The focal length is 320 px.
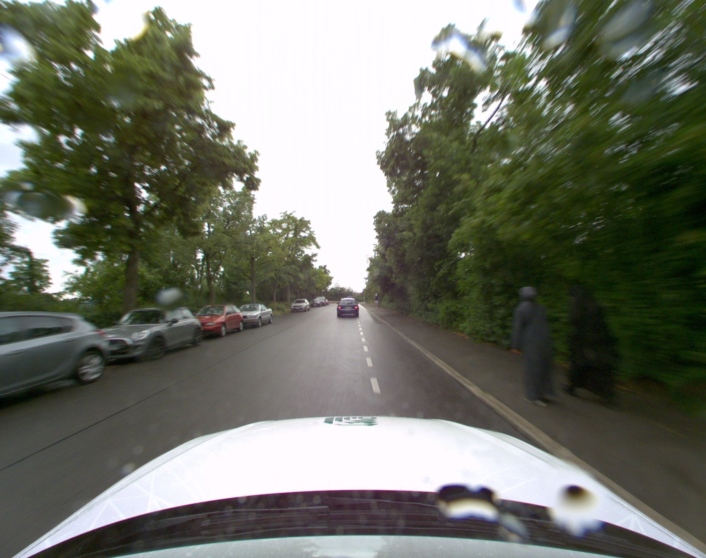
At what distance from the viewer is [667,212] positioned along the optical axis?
3.46 metres

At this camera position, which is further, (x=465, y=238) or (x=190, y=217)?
(x=190, y=217)

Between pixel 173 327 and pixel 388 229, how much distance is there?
11.4 m

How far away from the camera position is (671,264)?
372 cm

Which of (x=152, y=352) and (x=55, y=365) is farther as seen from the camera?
(x=152, y=352)

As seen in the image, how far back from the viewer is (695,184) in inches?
140

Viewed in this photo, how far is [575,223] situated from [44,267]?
89.1 feet

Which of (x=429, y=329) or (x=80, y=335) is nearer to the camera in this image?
(x=80, y=335)

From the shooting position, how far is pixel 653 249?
4.07m

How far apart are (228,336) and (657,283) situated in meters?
13.4

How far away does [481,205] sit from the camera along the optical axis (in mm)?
7157

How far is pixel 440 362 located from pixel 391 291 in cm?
2098

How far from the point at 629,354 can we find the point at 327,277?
68.8m

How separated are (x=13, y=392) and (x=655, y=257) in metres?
9.15

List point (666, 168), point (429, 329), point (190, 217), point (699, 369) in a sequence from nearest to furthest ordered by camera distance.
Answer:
1. point (666, 168)
2. point (699, 369)
3. point (190, 217)
4. point (429, 329)

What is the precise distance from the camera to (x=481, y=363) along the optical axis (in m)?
6.71

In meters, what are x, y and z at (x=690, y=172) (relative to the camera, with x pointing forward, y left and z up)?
(3.16, -3.19, 0.99)

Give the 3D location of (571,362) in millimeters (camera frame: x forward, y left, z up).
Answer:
(4324, -2923, -1111)

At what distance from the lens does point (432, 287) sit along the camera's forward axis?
50.9 ft

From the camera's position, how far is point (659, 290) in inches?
164

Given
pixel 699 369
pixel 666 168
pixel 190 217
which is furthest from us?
pixel 190 217

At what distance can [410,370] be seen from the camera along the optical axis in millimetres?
6775

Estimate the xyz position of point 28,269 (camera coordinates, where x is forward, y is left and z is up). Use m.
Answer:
(19.13, 19.74, 0.54)
